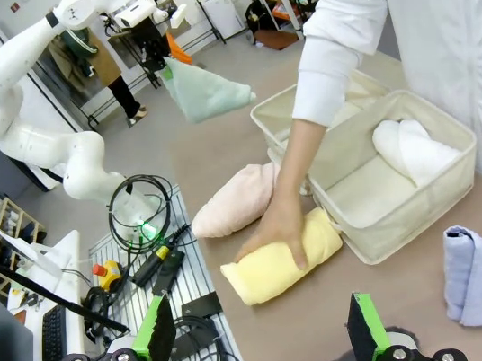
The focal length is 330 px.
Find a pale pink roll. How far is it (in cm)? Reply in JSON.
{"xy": [240, 202], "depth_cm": 69.9}
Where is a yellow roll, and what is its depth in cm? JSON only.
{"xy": [266, 272], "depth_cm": 57.2}
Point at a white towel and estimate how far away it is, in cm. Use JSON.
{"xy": [404, 144], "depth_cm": 58.9}
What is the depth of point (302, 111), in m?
0.54
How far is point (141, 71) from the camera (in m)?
4.11
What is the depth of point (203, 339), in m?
0.77
